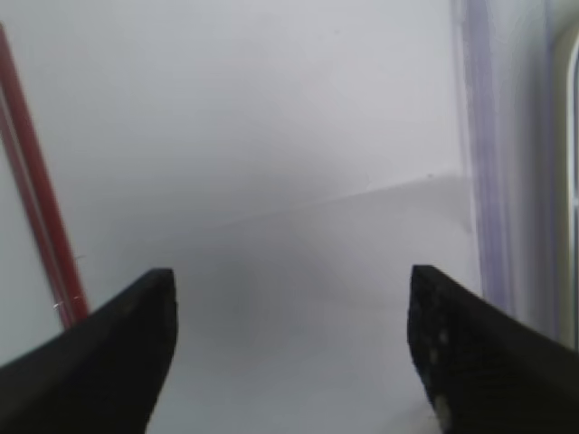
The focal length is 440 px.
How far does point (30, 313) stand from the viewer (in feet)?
0.57

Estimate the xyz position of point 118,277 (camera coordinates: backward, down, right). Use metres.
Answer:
(-0.173, 0.031, -0.066)

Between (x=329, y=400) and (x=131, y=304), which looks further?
(x=329, y=400)

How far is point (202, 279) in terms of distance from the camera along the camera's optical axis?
0.576 ft

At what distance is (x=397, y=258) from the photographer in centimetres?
18.0

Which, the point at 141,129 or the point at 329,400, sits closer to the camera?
the point at 141,129

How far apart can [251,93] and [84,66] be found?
5.7cm

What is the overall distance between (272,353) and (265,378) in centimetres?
1.2

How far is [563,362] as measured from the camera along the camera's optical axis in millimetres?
71

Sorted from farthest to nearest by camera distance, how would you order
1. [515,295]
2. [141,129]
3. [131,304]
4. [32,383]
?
[515,295], [141,129], [131,304], [32,383]

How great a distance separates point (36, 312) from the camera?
17.3 cm

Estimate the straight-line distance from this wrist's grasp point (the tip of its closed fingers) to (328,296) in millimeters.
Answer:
64

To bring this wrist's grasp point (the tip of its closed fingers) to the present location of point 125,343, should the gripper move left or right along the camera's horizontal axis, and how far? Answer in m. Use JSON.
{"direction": "left", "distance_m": 0.034}

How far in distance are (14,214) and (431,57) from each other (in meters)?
0.16

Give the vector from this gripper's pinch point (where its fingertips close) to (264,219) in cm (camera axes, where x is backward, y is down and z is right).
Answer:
(-5.1, -1.9, -1.1)

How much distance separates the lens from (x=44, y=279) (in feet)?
0.56

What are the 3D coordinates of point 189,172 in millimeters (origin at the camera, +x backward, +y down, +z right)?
(-165, -9, -38)

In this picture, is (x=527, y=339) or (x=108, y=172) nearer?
(x=527, y=339)

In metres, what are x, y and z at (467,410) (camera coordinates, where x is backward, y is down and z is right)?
(-0.088, 0.042, 0.035)

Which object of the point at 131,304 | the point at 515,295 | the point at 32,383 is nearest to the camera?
the point at 32,383

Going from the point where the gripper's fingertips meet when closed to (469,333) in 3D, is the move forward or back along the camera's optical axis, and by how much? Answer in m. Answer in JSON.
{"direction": "back", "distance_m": 0.035}

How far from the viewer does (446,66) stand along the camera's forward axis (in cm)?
16.3

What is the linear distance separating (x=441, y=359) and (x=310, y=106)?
98 millimetres

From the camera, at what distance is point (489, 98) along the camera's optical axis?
167mm

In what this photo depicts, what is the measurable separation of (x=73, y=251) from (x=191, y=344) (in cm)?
5.9

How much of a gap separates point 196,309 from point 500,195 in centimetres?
12.9

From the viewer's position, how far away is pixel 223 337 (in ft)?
0.60
